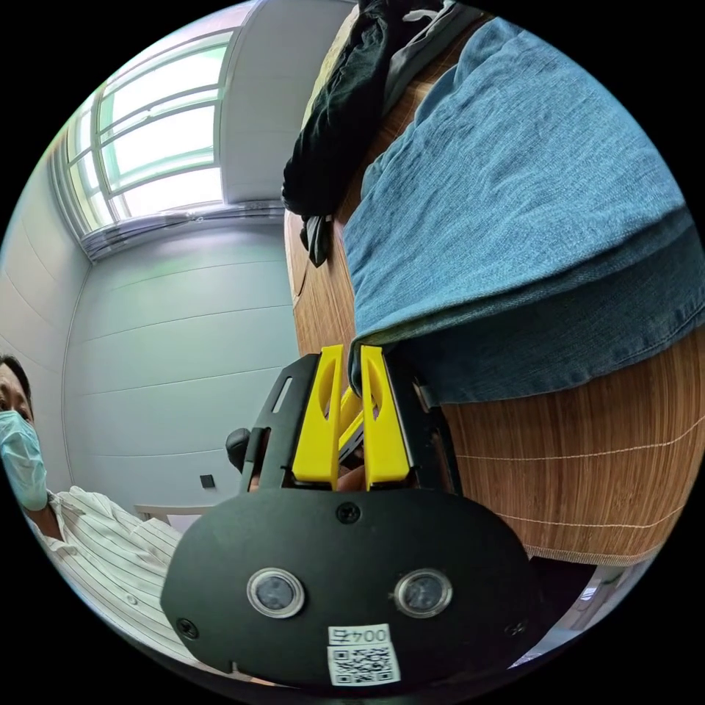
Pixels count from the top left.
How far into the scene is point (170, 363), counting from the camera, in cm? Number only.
160.6
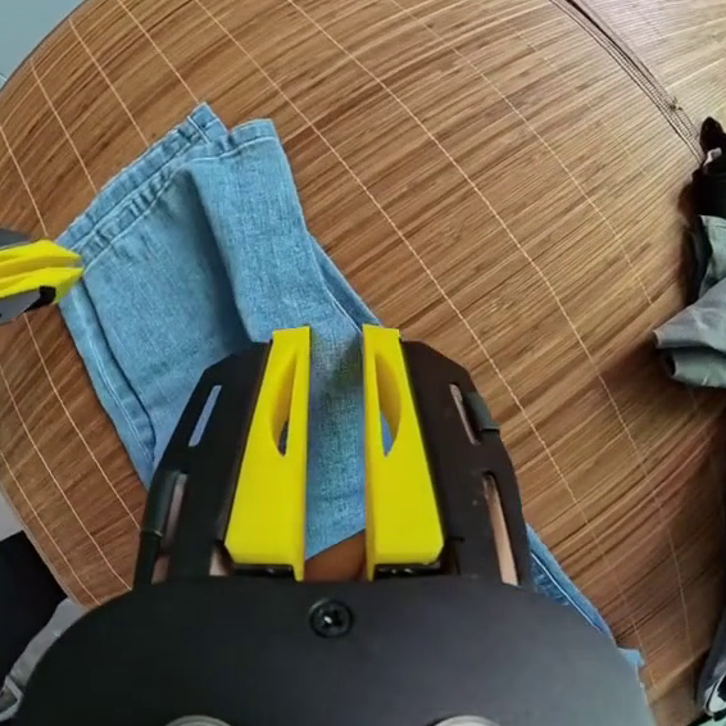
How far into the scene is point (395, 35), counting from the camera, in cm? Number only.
23.5
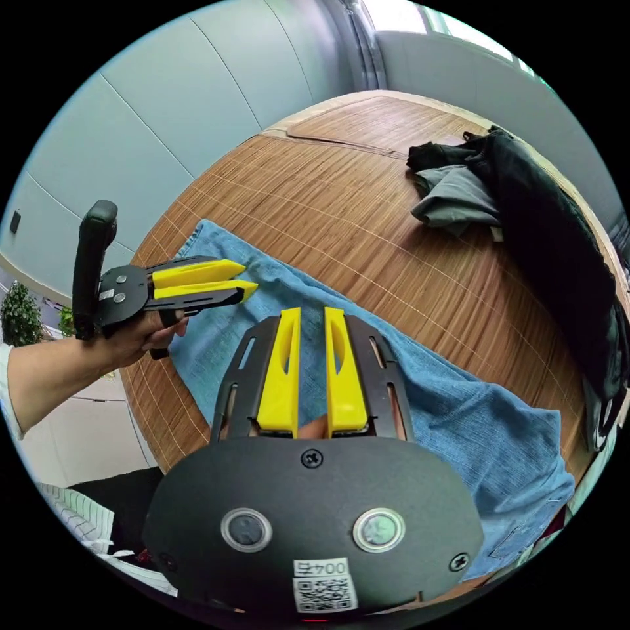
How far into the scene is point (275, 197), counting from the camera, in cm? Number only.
33.4
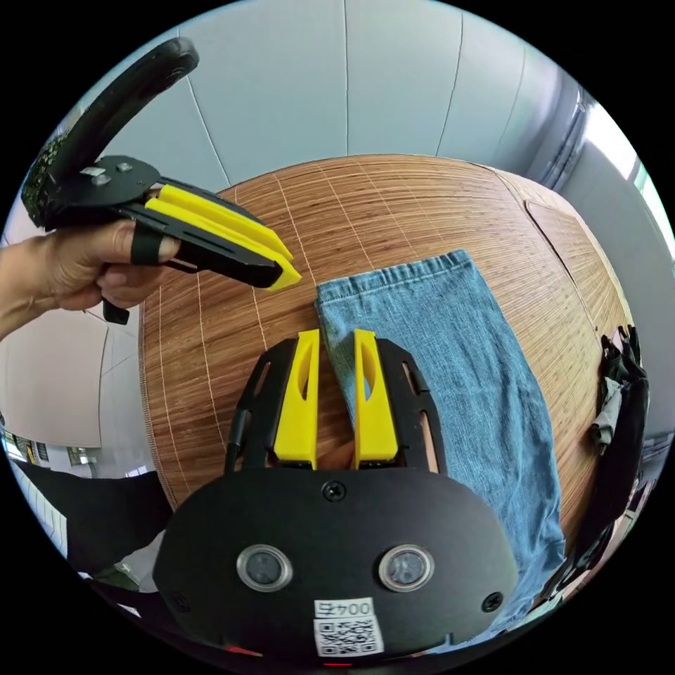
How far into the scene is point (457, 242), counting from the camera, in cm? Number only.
24.0
